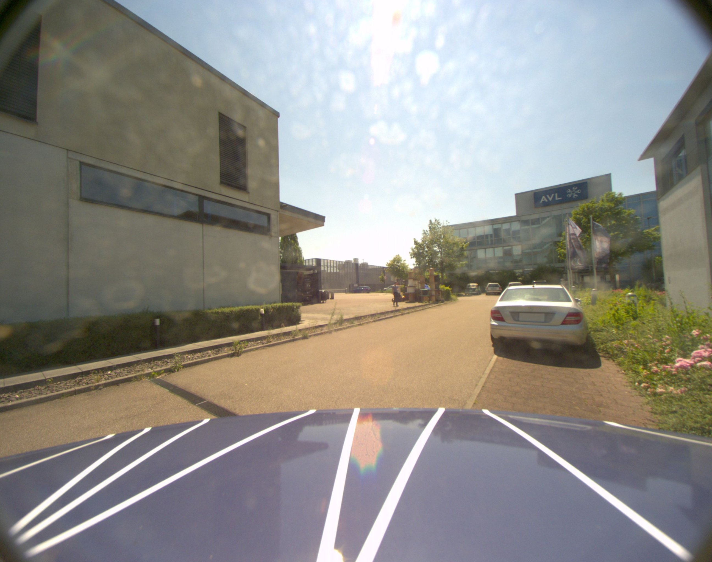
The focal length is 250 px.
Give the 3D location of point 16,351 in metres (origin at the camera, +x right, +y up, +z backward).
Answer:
(-6.09, -1.22, -4.46)

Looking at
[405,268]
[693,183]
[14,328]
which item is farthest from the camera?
[405,268]

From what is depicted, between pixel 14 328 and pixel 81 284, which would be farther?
pixel 81 284

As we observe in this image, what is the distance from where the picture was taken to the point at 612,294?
14.8 m

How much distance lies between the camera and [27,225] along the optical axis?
211 inches

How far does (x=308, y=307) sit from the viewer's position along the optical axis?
2076 centimetres

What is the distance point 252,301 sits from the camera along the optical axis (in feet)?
31.3

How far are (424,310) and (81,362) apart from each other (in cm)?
1501

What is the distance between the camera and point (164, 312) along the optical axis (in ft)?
23.9

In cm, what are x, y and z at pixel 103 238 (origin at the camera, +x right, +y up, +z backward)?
(-640, 115, -631)

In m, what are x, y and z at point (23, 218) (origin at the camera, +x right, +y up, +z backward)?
(-7.09, 1.39, -5.31)

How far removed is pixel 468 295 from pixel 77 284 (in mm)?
31533

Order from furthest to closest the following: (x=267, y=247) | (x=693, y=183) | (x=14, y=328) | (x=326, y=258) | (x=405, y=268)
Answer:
1. (x=326, y=258)
2. (x=405, y=268)
3. (x=693, y=183)
4. (x=267, y=247)
5. (x=14, y=328)

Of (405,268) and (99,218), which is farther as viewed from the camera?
(405,268)

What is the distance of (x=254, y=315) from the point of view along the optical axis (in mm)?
8239

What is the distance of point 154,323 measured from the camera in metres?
6.26

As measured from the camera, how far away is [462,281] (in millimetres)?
36839

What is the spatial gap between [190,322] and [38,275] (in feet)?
9.94

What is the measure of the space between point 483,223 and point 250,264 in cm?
3895

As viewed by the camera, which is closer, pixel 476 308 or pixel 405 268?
pixel 476 308

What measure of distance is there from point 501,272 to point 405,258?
50.0ft

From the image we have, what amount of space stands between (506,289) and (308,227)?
3201 centimetres

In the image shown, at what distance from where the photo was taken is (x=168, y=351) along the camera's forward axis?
636 centimetres
